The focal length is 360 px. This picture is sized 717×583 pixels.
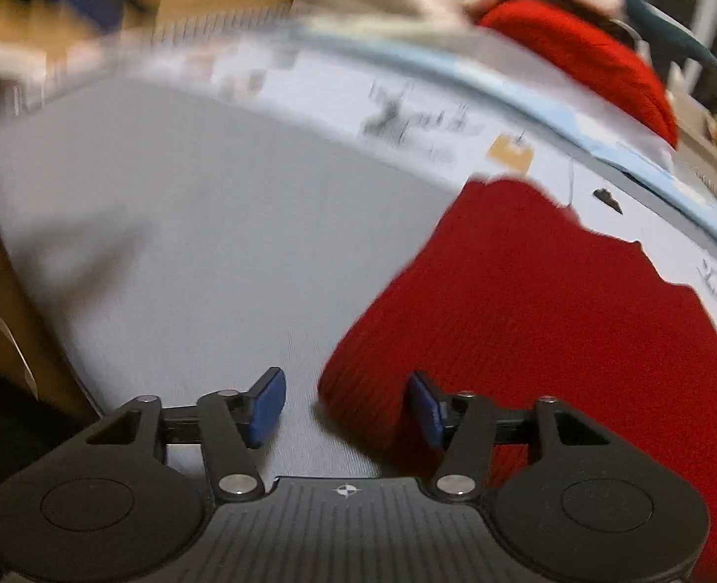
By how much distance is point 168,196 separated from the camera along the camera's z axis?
0.280 metres

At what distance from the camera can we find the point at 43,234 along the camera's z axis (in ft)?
0.753

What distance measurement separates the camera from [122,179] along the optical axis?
28.9cm

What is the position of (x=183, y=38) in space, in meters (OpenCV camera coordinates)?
(-0.424, -0.623, 0.680)

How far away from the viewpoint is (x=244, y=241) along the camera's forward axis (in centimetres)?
25.7

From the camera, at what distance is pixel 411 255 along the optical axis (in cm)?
27.8

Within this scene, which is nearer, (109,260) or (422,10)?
(109,260)

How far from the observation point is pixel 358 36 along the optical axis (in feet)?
2.295

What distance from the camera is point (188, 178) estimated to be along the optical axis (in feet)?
0.987

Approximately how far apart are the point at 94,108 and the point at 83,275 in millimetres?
373

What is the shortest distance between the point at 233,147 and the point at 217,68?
0.319 metres

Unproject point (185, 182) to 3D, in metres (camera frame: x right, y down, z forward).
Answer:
(-0.154, -0.097, 0.296)

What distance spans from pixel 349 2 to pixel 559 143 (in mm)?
678

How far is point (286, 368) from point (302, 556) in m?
0.159

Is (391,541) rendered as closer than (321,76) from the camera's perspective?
Yes

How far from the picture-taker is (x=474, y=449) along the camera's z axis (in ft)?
0.230

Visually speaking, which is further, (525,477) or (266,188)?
(266,188)
